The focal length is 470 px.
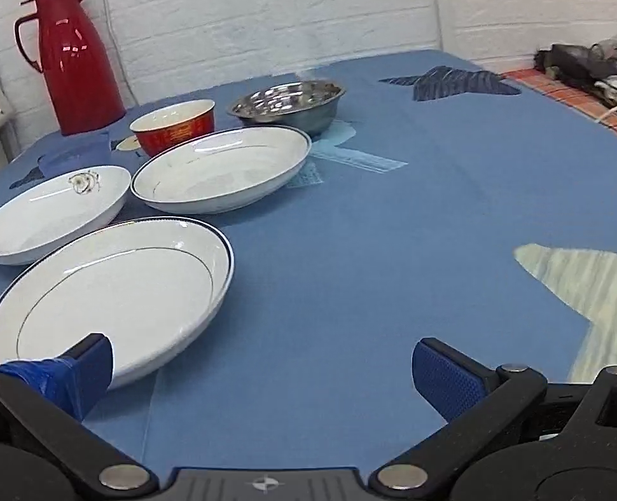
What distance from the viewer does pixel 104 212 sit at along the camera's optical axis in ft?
1.284

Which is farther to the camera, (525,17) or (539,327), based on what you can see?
(525,17)

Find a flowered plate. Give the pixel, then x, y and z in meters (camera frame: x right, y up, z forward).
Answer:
[52,219], at (-0.279, 0.031, 0.466)

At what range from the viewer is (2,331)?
10.80 inches

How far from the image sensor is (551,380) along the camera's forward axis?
207mm

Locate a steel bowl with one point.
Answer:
[287, 105]

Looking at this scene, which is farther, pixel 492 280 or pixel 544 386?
pixel 492 280

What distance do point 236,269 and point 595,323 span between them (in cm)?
24.2

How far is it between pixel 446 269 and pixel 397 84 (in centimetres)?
48.7

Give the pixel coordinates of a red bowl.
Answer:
(173, 125)

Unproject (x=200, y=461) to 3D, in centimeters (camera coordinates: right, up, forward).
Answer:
(-4.9, -10.0, 20.3)

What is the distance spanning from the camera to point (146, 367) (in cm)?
23.1

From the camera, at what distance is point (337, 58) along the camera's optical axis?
938 mm

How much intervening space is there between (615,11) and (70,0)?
1.269 metres

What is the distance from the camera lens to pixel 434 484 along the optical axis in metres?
0.058

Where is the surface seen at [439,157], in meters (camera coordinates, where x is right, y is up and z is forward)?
(0.129, 0.089, 0.444)

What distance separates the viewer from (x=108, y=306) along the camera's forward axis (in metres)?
0.307

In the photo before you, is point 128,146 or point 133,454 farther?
point 128,146

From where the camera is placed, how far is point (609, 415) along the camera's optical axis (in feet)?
0.251

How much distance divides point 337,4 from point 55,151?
0.625 metres

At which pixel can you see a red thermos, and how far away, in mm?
(74,60), 772 mm
